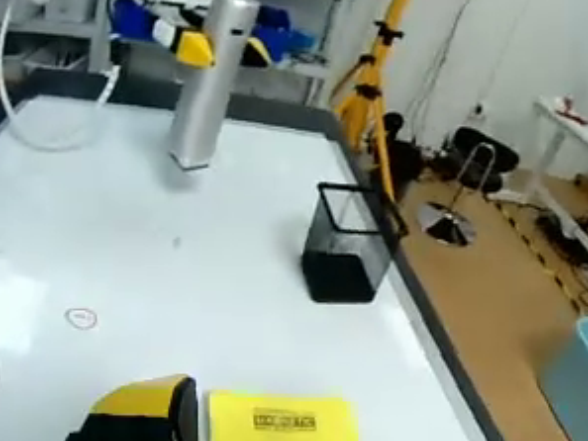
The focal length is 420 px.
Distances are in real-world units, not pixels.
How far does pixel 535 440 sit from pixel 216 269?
1.303 m

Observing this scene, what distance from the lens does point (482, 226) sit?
2.226m

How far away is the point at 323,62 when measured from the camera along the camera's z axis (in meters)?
2.071

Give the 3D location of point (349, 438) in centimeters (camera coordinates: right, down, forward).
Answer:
(3.0, 15.9, 27.6)

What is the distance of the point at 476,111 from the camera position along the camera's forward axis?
2732 millimetres

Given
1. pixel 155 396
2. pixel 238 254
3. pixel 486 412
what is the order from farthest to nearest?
1. pixel 238 254
2. pixel 486 412
3. pixel 155 396

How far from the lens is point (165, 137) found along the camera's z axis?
61.4cm

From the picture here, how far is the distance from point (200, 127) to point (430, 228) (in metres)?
1.824

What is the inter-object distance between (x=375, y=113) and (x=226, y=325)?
1.674 metres

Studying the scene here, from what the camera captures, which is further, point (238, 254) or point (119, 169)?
point (119, 169)

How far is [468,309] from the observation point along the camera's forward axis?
5.332 ft

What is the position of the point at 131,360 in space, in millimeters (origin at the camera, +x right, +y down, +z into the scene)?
(-144, 114, 321)

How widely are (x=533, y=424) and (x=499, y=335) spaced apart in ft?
1.437

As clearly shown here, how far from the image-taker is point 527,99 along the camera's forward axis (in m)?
2.708

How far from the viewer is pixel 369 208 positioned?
1.406 ft

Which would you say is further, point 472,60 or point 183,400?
point 472,60

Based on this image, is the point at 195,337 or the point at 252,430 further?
the point at 195,337

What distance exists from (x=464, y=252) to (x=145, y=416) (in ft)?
6.852

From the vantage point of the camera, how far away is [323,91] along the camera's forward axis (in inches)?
92.18

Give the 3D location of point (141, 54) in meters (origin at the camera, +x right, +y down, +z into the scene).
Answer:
(-0.879, -0.846, 2.031)

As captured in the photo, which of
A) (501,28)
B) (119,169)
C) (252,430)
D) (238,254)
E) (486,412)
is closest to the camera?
(252,430)

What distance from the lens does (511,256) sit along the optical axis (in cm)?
203.4

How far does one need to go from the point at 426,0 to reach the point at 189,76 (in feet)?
7.681
